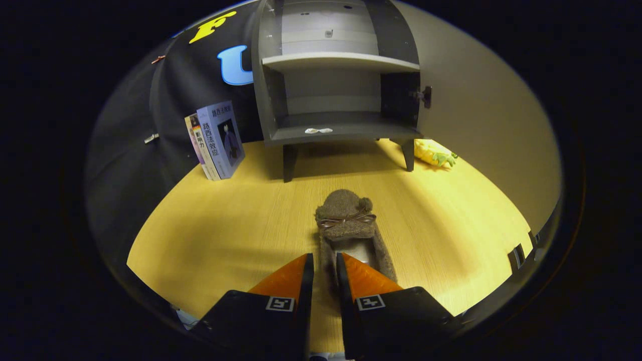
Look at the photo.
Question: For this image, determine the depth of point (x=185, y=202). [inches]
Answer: around 13.0 in

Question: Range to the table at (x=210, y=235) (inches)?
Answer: around 10.0 in

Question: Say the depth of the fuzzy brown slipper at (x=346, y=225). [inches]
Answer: around 7.7 in

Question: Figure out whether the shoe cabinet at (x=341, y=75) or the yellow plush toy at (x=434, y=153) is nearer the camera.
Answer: the yellow plush toy

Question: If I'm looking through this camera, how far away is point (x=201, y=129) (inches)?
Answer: around 12.2 in

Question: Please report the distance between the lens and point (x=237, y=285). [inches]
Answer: around 7.1 in

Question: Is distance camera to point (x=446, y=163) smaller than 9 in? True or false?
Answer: false

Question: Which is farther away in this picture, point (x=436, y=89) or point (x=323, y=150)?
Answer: point (x=323, y=150)

